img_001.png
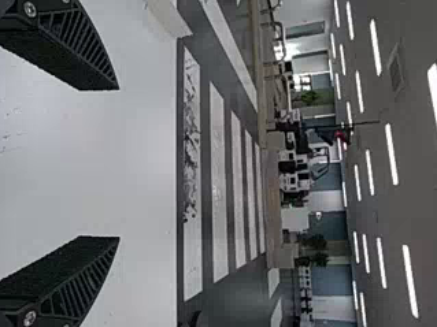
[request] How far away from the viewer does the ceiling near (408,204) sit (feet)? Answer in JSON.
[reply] {"value_ft": 16.8}
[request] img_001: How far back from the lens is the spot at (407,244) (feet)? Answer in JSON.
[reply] {"value_ft": 17.8}
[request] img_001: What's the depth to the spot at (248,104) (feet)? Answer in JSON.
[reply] {"value_ft": 18.9}
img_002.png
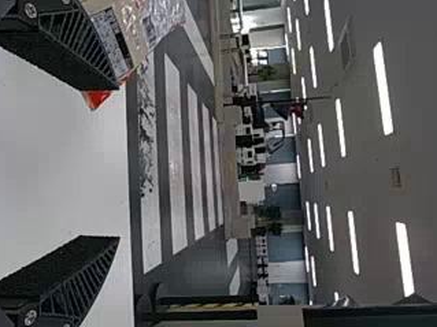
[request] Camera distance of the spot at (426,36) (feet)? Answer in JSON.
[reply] {"value_ft": 9.4}
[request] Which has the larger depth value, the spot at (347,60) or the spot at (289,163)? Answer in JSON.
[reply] {"value": "spot at (289,163)"}
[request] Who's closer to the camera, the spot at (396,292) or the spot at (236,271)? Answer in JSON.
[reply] {"value": "spot at (396,292)"}
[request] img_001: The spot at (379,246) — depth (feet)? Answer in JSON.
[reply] {"value_ft": 25.2}
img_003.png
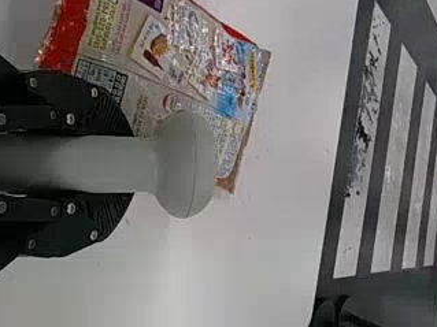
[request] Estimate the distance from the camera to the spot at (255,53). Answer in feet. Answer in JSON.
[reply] {"value_ft": 1.0}
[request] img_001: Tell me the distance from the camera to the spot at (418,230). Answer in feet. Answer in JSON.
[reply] {"value_ft": 15.7}
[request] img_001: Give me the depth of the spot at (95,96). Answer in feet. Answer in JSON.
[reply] {"value_ft": 1.4}
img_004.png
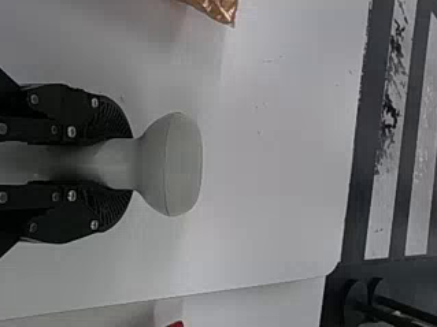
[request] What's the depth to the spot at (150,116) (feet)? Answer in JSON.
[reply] {"value_ft": 0.9}
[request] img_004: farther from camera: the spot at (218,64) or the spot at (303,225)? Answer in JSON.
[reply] {"value": "spot at (303,225)"}
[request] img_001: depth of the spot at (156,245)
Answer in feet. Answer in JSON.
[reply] {"value_ft": 1.8}
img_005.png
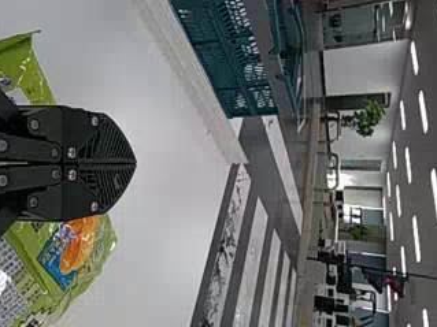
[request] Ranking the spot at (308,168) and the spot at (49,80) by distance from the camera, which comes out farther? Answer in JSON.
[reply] {"value": "spot at (308,168)"}
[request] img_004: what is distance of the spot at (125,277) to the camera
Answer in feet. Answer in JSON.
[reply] {"value_ft": 0.9}
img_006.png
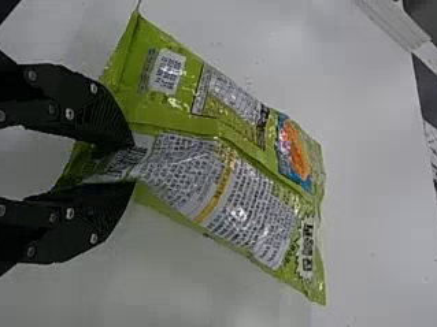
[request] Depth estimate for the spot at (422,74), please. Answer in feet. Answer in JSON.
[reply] {"value_ft": 9.2}
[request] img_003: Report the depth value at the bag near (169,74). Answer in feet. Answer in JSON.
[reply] {"value_ft": 0.8}
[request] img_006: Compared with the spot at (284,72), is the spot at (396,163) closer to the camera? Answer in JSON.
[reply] {"value": false}
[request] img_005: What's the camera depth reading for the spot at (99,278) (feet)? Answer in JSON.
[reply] {"value_ft": 1.1}
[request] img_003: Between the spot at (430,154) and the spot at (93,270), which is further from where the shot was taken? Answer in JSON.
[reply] {"value": "spot at (430,154)"}
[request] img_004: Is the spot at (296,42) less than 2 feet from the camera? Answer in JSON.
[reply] {"value": true}
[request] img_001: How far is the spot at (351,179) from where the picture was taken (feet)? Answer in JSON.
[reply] {"value_ft": 38.0}
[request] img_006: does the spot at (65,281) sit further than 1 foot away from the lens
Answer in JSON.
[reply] {"value": false}
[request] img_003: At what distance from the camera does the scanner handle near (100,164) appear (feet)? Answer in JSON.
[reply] {"value_ft": 0.6}
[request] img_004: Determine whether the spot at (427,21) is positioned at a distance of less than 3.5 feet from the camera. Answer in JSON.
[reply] {"value": false}
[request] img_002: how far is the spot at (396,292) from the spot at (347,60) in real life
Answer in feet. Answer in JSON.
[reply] {"value_ft": 12.7}
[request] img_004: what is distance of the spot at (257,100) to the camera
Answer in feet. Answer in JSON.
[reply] {"value_ft": 1.1}
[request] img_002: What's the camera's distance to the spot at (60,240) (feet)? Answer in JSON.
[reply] {"value_ft": 1.4}
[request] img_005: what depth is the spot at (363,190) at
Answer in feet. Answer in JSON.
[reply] {"value_ft": 35.6}
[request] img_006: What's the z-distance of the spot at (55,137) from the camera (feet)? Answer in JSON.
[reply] {"value_ft": 0.7}
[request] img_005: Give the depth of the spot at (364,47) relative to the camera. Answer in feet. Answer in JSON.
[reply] {"value_ft": 28.3}
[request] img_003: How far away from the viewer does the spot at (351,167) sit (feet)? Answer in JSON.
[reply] {"value_ft": 7.5}
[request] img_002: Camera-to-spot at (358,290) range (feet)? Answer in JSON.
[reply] {"value_ft": 19.4}
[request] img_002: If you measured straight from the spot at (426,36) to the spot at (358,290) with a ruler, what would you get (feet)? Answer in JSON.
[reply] {"value_ft": 16.2}
